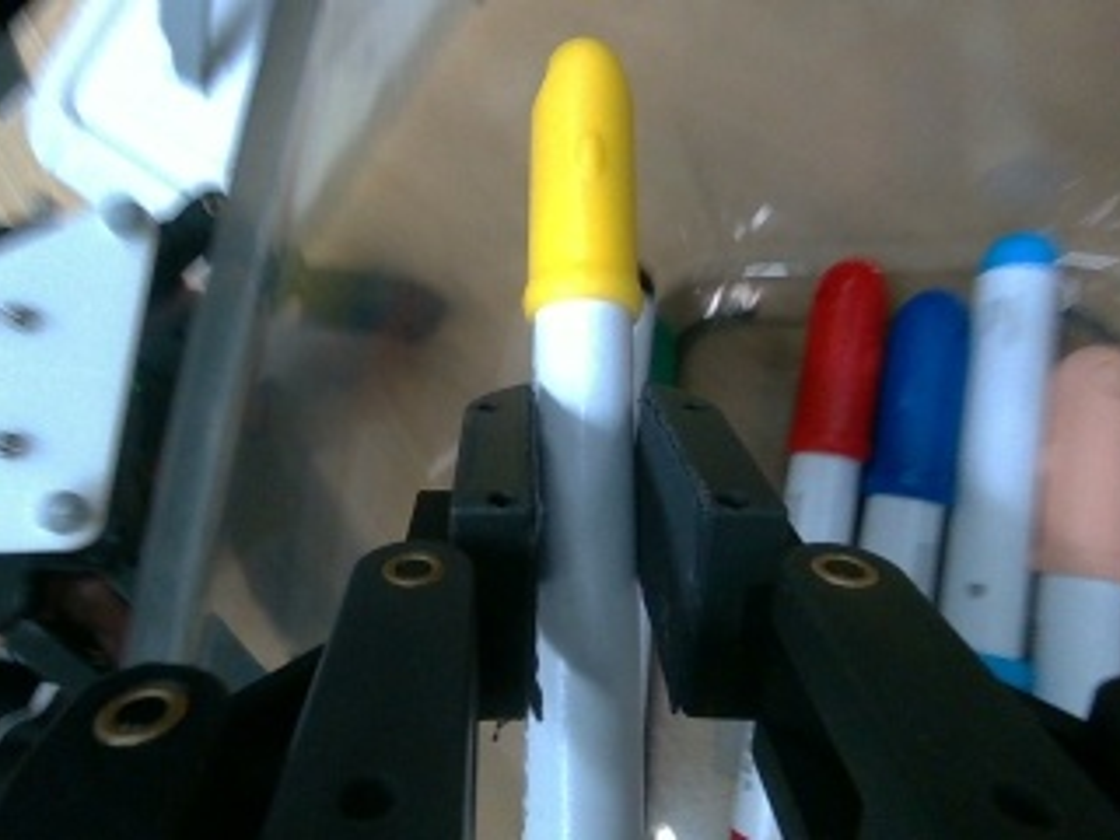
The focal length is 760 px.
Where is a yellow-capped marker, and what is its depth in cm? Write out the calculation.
Position in the image: (582, 183)
Edge pixels: (530, 179), (635, 176)
Apparent span = √((635 − 530)² + (179 − 176)²) = 105 px
Physical span ≈ 1.6 cm
Depth = focal length × physical span / apparent span = 760 × 1.6 / 105 = 11.6 cm
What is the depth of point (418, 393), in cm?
23.5
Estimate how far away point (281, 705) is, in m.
0.067
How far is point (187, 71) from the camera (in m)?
0.286
